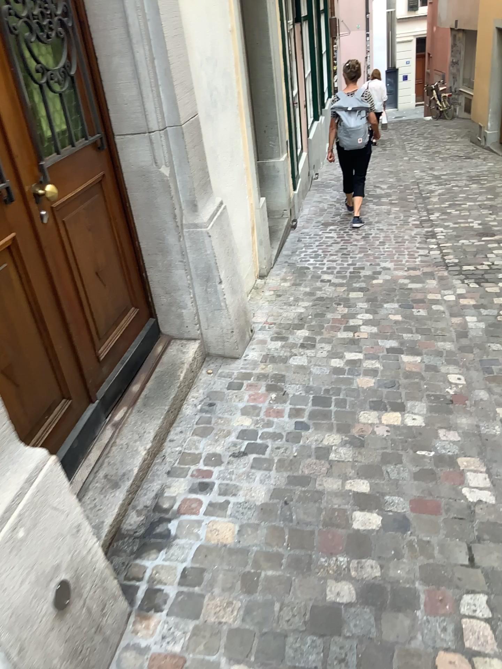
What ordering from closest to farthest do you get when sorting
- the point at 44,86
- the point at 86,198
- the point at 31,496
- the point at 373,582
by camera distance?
the point at 31,496
the point at 373,582
the point at 44,86
the point at 86,198

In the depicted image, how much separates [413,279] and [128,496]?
2885 mm

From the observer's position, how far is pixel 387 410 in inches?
103

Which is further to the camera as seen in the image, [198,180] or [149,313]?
[149,313]

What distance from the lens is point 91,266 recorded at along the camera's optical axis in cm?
241

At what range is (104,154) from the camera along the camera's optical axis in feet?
8.23

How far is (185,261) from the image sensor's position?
2.91 m

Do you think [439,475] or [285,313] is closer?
[439,475]

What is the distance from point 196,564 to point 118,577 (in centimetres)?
26

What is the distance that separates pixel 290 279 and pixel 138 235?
1.77 metres

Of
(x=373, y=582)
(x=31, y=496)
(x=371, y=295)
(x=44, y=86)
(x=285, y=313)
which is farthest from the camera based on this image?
(x=371, y=295)

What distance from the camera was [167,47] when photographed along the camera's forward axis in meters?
2.47

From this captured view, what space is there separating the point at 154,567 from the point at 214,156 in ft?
7.85

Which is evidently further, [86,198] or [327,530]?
[86,198]

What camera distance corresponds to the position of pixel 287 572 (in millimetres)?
1802

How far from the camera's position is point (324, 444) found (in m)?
2.40

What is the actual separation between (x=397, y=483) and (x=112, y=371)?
1.35 meters

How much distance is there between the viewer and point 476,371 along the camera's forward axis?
9.50 ft

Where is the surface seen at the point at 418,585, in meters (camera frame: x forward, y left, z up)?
(1.72, -0.52, -0.80)

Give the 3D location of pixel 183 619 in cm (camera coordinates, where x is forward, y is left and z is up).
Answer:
(167, 20, -88)

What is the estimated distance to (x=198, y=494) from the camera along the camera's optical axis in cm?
217

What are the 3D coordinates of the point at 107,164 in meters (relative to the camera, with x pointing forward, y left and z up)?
(2.53, 0.65, 0.74)

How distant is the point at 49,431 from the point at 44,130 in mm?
1125
